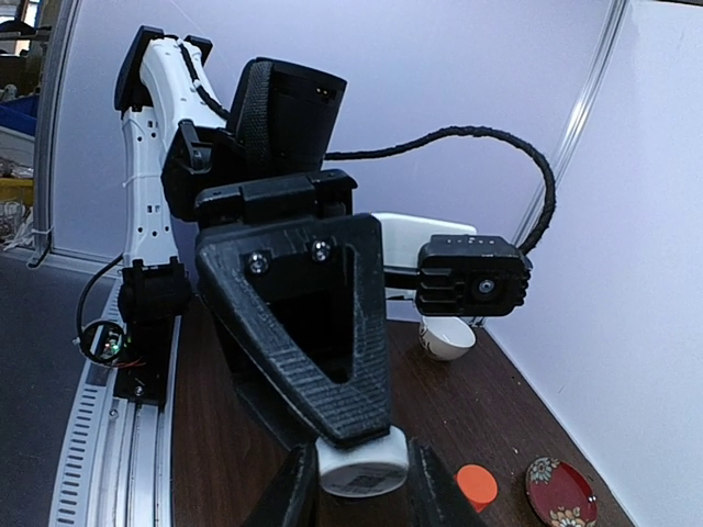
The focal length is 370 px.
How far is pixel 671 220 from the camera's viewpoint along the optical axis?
1.731 ft

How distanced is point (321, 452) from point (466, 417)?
57.8 cm

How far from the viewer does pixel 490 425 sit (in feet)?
1.91

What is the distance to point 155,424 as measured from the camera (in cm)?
37.0

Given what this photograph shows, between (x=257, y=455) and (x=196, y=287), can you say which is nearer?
(x=257, y=455)

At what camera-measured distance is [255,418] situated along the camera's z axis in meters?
0.13

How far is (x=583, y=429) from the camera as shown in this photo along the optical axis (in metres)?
0.61

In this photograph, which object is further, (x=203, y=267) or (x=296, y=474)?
(x=203, y=267)

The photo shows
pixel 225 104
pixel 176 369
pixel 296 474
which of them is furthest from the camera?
pixel 225 104

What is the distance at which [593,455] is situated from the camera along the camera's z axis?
0.57 meters

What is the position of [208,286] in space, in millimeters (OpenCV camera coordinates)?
(-45, 8, 108)

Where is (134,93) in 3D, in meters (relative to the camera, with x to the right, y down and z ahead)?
(-0.260, -0.196, 0.353)

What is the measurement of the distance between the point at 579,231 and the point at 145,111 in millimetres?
835

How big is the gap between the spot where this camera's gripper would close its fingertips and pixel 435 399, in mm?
560

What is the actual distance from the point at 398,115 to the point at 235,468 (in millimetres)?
604

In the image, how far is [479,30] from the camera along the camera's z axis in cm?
58.3

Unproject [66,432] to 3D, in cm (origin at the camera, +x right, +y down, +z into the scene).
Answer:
(-32.7, 19.3, 30.0)

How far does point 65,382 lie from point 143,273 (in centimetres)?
18.6

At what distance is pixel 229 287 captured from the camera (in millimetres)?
105

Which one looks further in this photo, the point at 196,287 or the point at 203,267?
the point at 196,287

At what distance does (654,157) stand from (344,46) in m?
0.64

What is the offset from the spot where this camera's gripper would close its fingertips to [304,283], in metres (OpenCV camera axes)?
(-0.019, -0.047, 0.032)

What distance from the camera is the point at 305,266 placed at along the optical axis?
4.83 inches

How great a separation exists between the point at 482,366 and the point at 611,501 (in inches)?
15.69

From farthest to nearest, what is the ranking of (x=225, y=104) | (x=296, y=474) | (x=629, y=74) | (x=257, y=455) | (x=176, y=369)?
(x=629, y=74) > (x=225, y=104) > (x=176, y=369) > (x=257, y=455) > (x=296, y=474)

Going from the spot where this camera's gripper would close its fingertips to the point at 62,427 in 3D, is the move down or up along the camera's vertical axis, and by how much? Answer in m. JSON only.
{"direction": "down", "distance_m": 0.135}

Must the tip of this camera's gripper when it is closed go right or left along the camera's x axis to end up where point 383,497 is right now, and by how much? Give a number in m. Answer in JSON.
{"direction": "right", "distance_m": 0.032}
